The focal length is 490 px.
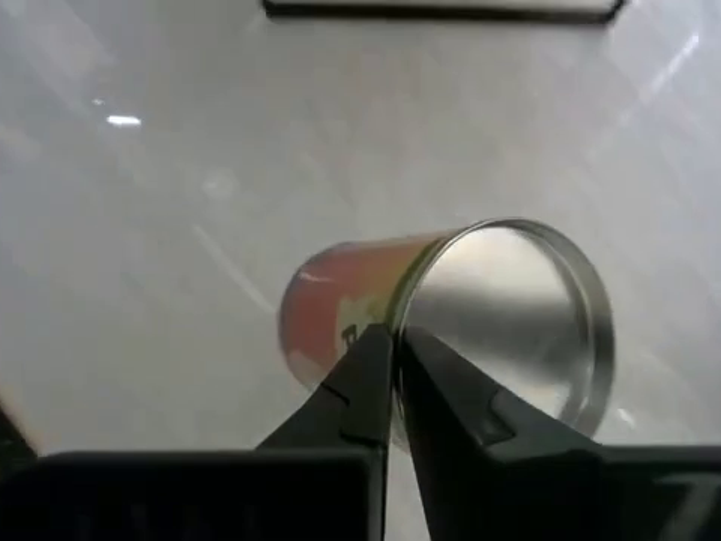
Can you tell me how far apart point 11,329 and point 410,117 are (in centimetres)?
25.0

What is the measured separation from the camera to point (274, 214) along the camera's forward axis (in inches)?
10.53

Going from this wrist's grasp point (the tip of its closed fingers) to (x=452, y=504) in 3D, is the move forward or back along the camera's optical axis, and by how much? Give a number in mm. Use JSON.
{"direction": "back", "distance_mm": 40}

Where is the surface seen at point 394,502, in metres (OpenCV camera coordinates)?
(0.017, 0.116, 0.243)

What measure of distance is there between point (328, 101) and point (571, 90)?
0.135m

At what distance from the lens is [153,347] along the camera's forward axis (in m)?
0.260

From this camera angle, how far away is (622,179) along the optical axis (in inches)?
10.25

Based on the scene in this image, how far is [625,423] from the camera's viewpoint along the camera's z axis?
24.3 cm

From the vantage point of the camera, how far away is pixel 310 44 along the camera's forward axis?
281 millimetres

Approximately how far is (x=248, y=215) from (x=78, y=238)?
9.7 centimetres

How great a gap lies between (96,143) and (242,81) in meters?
0.091

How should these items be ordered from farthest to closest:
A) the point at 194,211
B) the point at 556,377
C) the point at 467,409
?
the point at 194,211 → the point at 556,377 → the point at 467,409

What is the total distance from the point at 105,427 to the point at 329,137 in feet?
0.647

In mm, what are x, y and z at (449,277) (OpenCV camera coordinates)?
(23, 2, 126)

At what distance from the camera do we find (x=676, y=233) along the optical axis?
25.5 cm

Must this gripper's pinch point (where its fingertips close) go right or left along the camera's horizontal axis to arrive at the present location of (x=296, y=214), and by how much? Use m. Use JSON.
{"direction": "left", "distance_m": 0.045}

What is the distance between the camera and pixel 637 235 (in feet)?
0.839

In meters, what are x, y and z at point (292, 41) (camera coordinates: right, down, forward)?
(-0.040, -0.133, 0.282)

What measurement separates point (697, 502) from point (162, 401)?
0.262 meters

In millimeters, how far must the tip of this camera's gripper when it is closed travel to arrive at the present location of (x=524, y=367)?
44

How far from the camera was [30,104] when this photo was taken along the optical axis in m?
0.284

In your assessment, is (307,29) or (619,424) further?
(307,29)

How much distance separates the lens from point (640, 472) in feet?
0.112

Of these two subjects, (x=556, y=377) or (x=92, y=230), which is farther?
(x=92, y=230)

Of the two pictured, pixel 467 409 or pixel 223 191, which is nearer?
pixel 467 409

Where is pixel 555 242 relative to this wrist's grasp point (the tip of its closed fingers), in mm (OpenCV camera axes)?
(42, -26, 21)

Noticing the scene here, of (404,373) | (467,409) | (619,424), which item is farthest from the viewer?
(619,424)
